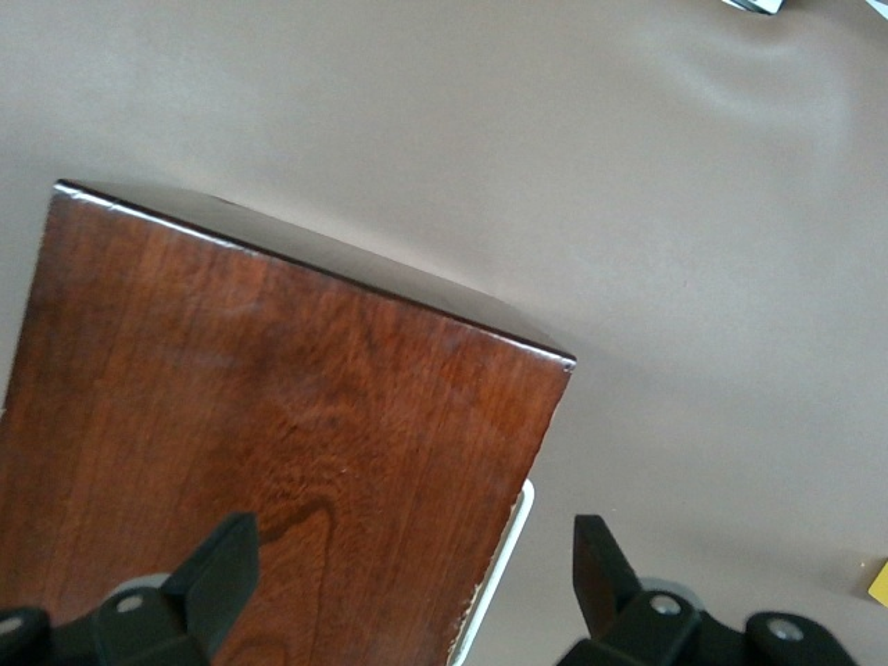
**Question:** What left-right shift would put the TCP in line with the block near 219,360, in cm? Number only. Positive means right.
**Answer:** -10.0

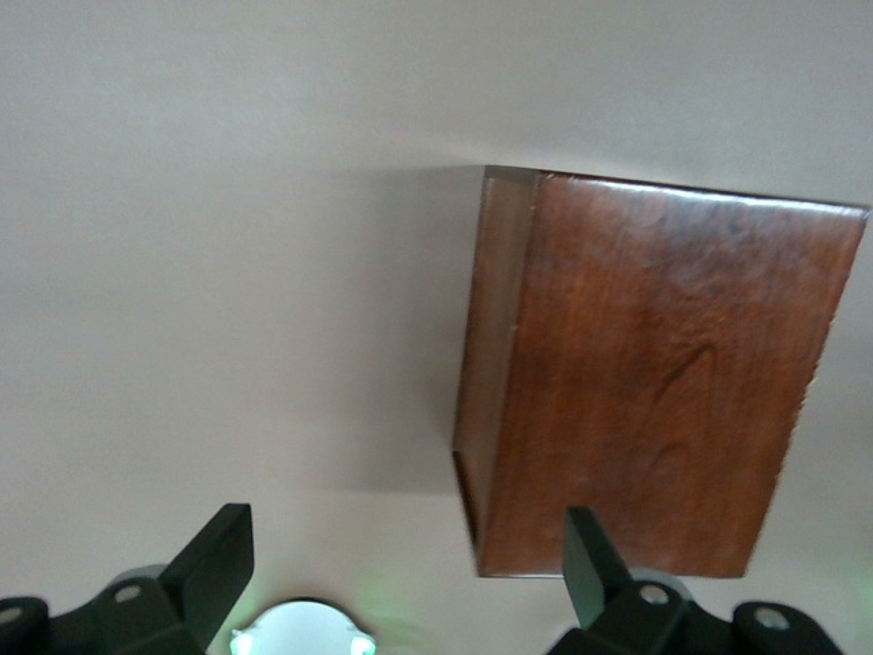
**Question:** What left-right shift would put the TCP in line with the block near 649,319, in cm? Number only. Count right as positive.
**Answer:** 16.9

